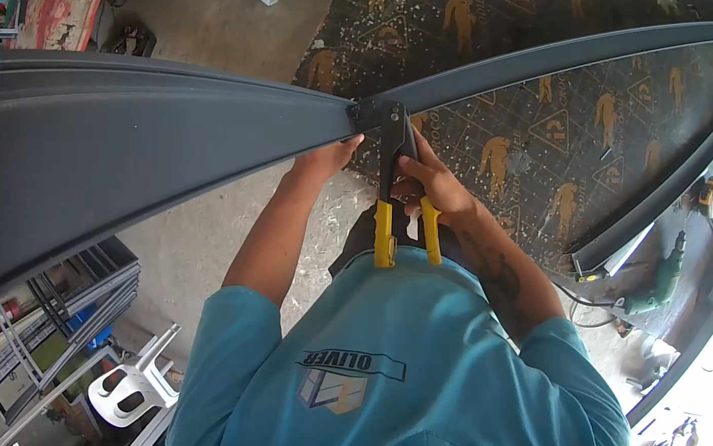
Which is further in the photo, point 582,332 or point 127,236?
point 127,236

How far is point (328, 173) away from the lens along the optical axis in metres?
0.46

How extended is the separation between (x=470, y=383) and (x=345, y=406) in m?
0.10

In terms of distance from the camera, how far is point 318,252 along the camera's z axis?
143.2 cm

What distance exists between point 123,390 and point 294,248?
2.15m

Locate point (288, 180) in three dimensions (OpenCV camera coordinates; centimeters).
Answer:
(-9.9, -6.1, 44.4)

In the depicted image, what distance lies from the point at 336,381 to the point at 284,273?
18.0 cm

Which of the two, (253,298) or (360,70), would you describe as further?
(360,70)

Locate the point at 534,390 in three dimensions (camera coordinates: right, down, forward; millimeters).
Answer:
(147, 145, 205)

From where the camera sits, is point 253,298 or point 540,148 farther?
point 540,148

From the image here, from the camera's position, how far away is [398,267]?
444 millimetres

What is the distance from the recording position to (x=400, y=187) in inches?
18.35

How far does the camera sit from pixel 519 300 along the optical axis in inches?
13.82

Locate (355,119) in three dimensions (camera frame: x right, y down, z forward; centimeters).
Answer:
(-0.2, -16.5, 47.9)

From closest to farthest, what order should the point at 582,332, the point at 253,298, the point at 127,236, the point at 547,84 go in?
the point at 253,298 → the point at 547,84 → the point at 582,332 → the point at 127,236

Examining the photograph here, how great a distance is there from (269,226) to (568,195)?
1.672 feet

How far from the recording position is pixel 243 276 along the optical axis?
1.113 ft

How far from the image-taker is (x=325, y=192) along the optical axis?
4.453 feet

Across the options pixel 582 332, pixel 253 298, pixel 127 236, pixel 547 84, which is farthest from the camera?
pixel 127 236

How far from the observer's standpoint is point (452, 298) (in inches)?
13.91

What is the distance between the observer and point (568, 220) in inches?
19.27

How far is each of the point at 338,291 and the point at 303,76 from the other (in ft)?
1.18

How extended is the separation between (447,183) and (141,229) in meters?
1.92
